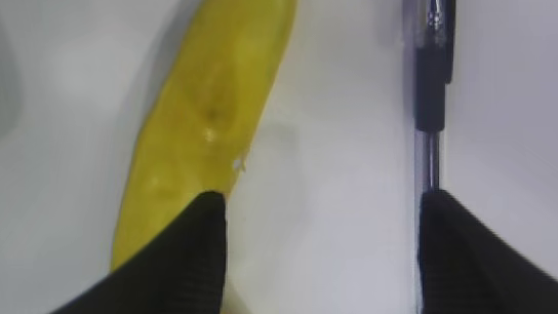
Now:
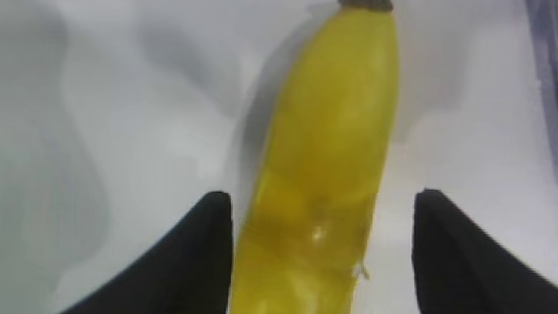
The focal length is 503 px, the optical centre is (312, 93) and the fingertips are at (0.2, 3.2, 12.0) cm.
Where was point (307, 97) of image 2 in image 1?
[217, 17]
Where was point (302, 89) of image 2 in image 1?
[214, 10]
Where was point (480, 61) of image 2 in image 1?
[361, 18]
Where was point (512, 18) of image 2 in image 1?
out of view
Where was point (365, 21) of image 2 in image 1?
out of view
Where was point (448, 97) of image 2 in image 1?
[332, 43]
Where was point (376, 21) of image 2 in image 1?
out of view
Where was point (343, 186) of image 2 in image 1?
[236, 93]
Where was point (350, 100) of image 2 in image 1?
[252, 24]
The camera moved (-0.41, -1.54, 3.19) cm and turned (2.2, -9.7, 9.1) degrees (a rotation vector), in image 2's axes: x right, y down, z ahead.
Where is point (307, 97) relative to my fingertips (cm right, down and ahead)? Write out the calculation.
Same point in image 1: (217, 17)
Lens distortion: small
With the camera's turn undone = (217, 17) rotated by (-2.2, 9.7, -9.1) degrees = (294, 47)
Shift in y = 47 - 97 = -50 px
Pixels from centre = 47 - 93 = -46 px
Depth = (focal length · move down - pixels from centre · move ahead) / shift = (503 · (-1.54) - (-46) · 3.19) / (-50) = (-774.62 - (-146.74)) / (-50) = -627.88 / (-50) = 12.6 cm
Right of the camera = (x - centre x) · depth / focal length = (307 - 312) · 12.6 / 503 = -0.1 cm
Down from the camera = (y - centre y) · depth / focal length = (97 - 93) · 12.6 / 503 = 0.1 cm
Offset = (right, down, depth) - fingertips = (-0.1, 0.1, 12.6) - (0.2, 3.2, 12.0) = (-0.3, -3.1, 0.6) cm
If I closed now, would that point be between the fingertips? no
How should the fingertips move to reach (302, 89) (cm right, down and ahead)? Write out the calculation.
Same point in image 1: (214, 10)
Lens distortion: small
With the camera's turn undone = (214, 10) rotated by (-2.2, 9.7, -9.1) degrees = (290, 41)
Shift in y = 41 - 89 = -48 px
Pixels from centre = 41 - 93 = -52 px
Depth = (focal length · move down - pixels from centre · move ahead) / shift = (503 · (-1.54) - (-52) · 3.19) / (-48) = (-774.62 - (-165.88)) / (-48) = -608.74 / (-48) = 12.7 cm
Right of the camera = (x - centre x) · depth / focal length = (302 - 312) · 12.7 / 503 = -0.3 cm
Down from the camera = (y - centre y) · depth / focal length = (89 - 93) · 12.7 / 503 = -0.1 cm
Offset = (right, down, depth) - fingertips = (-0.3, -0.1, 12.7) - (0.2, 3.2, 12.0) = (-0.5, -3.3, 0.7) cm
If I closed now, would that point be between the fingertips? no
